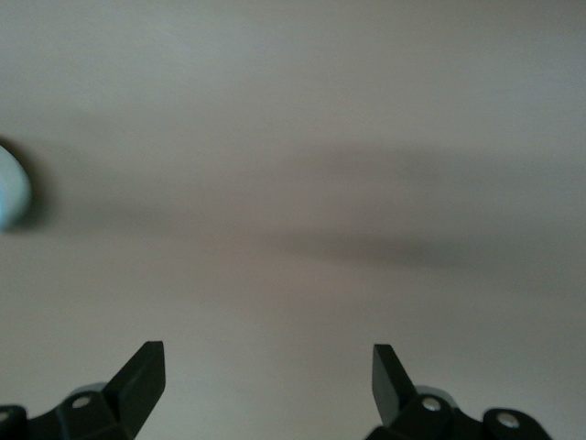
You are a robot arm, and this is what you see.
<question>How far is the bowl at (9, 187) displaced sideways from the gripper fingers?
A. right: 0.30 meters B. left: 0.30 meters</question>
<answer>B</answer>
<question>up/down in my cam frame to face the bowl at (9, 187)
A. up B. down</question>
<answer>A</answer>
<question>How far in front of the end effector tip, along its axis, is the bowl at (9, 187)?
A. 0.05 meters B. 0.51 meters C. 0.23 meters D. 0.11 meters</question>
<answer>C</answer>
